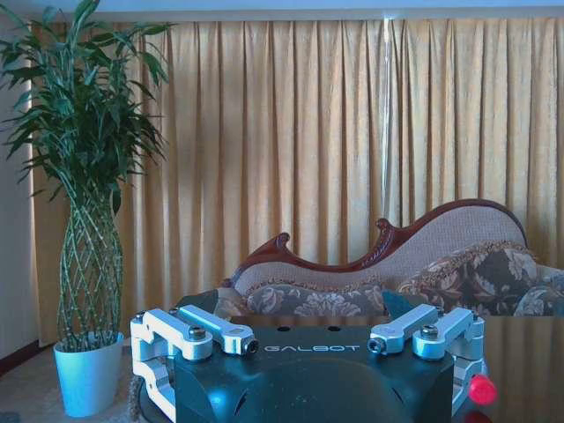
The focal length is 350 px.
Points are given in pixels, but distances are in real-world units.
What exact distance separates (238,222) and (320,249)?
620mm

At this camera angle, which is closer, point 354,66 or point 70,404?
point 70,404

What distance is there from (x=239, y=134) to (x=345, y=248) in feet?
3.66

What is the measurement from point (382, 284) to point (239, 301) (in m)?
0.72

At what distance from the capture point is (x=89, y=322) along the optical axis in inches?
72.27

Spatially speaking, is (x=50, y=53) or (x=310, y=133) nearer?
(x=50, y=53)

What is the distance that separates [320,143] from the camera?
2460 mm

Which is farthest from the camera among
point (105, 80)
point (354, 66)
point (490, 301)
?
point (354, 66)

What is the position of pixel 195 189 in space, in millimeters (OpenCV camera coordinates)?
(-636, -197, 2493)

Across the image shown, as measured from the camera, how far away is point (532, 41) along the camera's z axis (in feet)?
8.07

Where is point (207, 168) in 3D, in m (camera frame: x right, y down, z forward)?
(-0.545, -0.341, 2.486)

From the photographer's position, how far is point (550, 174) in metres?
2.47

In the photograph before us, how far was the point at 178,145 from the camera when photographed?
247.6 cm

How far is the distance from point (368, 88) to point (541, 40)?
1290 mm

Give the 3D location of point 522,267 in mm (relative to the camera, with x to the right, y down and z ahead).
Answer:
(1135, 243, 1639)

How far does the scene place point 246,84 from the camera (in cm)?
245.9

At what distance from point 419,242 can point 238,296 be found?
3.361 ft

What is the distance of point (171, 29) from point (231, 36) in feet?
1.37

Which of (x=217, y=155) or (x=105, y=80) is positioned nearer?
(x=105, y=80)

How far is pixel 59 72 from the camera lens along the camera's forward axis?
1.65 m

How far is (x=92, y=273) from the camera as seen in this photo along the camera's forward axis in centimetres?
181.3

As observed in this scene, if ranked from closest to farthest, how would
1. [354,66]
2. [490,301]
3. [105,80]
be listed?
[490,301] < [105,80] < [354,66]

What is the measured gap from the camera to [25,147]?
2.38 metres
